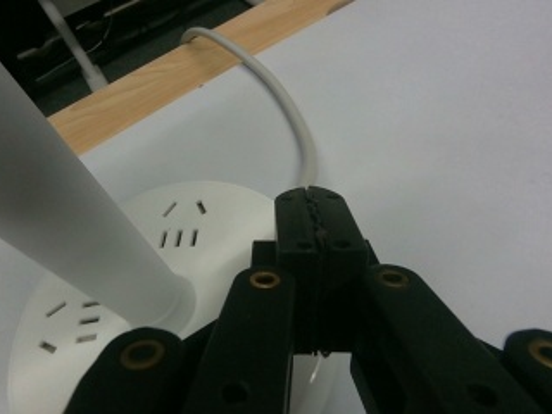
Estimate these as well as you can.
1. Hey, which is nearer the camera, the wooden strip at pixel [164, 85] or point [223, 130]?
Point [223, 130].
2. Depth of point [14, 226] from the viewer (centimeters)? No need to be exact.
7 cm.
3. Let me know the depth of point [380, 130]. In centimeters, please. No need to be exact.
20 cm.
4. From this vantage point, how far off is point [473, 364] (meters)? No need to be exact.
0.05 m.
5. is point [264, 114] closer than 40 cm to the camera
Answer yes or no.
Yes.
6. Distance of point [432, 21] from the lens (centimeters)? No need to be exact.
25 cm.
